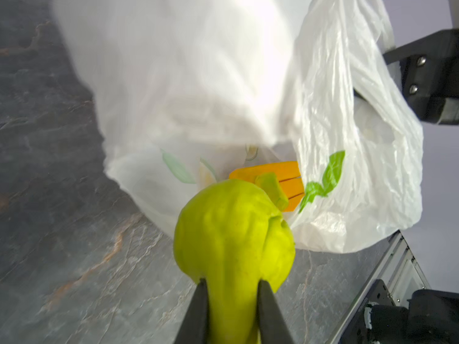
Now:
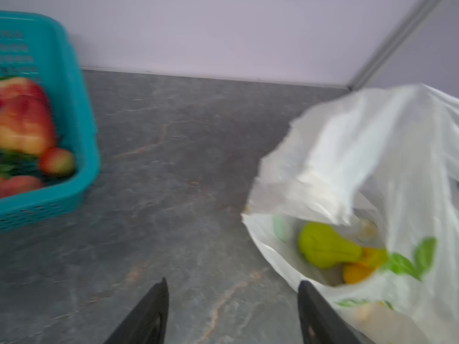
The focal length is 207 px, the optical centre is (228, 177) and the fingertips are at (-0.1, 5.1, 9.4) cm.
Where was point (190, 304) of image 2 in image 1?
[86, 231]
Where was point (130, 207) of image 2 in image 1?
out of view
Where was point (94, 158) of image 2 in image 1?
out of view
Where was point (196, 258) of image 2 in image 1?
[93, 185]
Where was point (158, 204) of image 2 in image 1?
[32, 124]
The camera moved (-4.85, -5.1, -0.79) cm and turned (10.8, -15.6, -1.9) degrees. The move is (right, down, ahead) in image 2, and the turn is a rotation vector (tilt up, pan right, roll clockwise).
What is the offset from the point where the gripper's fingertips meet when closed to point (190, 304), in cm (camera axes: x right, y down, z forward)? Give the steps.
In image 1: (86, 231)
Lens distortion: small, but non-square pixels can throw off triangulation
Estimated depth ≈ 26.2 cm
Right of the camera ≈ -4.8 cm
Down from the camera ≈ 15.0 cm
From the fingertips = (right, down, depth) - fingertips = (-4.8, 15.0, 26.2) - (-0.1, 5.1, 9.4) = (-4.7, 9.9, 16.8) cm
Would the fingertips close on that exact spot? no
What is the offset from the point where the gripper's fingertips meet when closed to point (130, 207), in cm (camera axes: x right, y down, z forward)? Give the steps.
In image 1: out of view, so can't triangulate
Estimated depth ≈ 29.5 cm
Right of the camera ≈ -13.9 cm
Down from the camera ≈ 4.1 cm
From the fingertips = (right, down, depth) - fingertips = (-13.9, 4.1, 29.5) - (-0.1, 5.1, 9.4) = (-13.8, -1.0, 20.1) cm
Would the fingertips close on that exact spot? no
